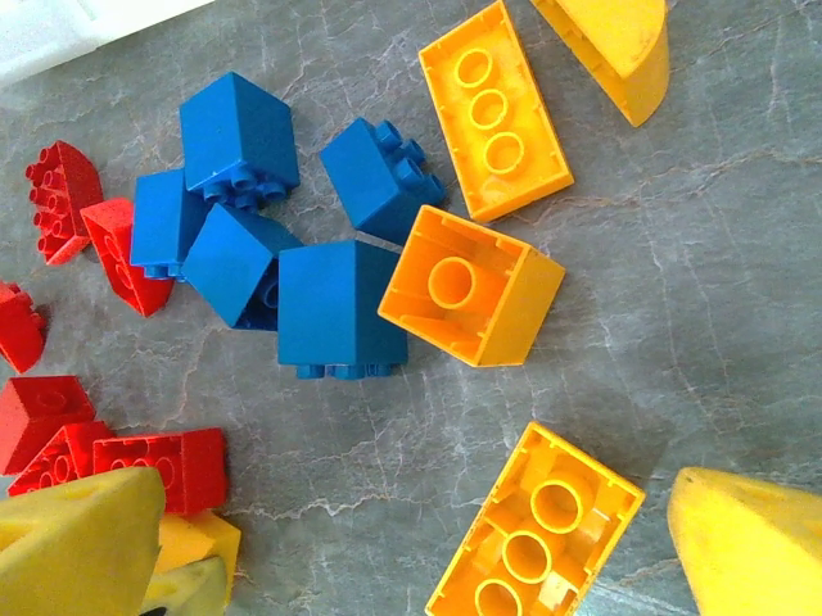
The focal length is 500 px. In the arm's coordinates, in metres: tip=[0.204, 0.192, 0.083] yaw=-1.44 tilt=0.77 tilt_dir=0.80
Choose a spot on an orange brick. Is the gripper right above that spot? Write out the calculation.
Orange brick: at (533, 539)
Going straight down, the gripper lands at: (508, 454)
Gap right in the image ≈ 0.003 m
Gap up in the image ≈ -0.024 m
Image right, in the arm's axes = (cos(yaw), sin(yaw)) = (cos(-1.44), sin(-1.44)) = (0.130, -0.991)
Image up, in the arm's axes = (-sin(yaw), cos(yaw)) = (0.991, 0.130)
Move = gap right × image right + gap up × image up = 0.003 × (0.130, -0.991) + (-0.024) × (0.991, 0.130) = (-0.023, -0.006) m
Target = tip + move = (0.204, 0.192) + (-0.023, -0.006) = (0.181, 0.186) m
Length of the move = √((-0.023)² + (-0.006)²) = 0.024 m
Lined up (within 0.02 m)? 0.024 ≥ 0.02, so no
